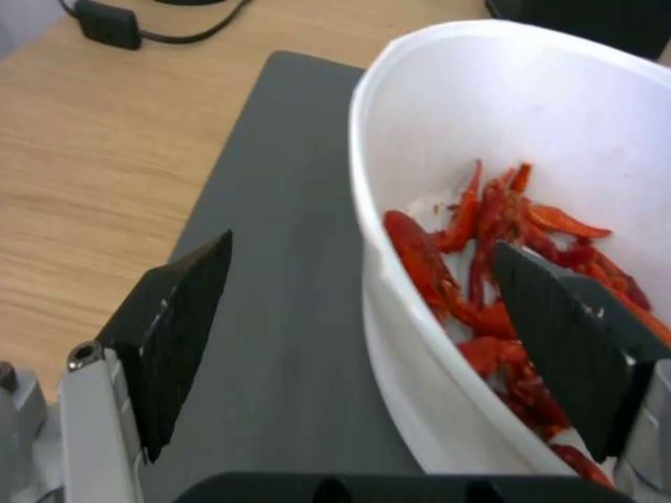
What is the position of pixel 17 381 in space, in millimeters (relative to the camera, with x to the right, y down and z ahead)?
(-70, 21, 75)

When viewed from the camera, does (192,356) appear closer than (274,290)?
Yes

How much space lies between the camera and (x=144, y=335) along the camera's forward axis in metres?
0.077

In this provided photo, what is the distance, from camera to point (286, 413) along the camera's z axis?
0.172 meters

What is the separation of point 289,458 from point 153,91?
27.0 cm

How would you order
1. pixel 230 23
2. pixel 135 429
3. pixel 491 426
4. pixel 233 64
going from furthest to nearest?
pixel 230 23, pixel 233 64, pixel 491 426, pixel 135 429

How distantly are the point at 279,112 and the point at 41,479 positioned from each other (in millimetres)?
268

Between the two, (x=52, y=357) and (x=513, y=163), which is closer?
(x=52, y=357)

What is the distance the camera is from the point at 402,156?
21.4 cm

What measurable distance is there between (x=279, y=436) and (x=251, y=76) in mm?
267

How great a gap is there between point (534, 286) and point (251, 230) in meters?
0.175

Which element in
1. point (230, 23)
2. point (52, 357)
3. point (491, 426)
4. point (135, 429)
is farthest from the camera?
point (230, 23)

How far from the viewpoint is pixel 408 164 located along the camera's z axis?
223 millimetres

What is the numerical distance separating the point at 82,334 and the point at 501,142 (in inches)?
10.55

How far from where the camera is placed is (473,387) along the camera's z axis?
0.297ft

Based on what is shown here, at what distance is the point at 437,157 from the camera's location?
0.234 meters

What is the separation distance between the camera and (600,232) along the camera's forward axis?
0.222 m

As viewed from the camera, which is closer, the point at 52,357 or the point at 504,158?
the point at 52,357

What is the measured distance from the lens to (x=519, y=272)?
109mm

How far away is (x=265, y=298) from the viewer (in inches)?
8.07

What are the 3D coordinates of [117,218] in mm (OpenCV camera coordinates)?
(-142, -18, 223)

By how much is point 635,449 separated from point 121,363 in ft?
0.374

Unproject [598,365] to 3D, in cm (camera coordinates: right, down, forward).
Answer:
(6.3, 2.0, 8.1)
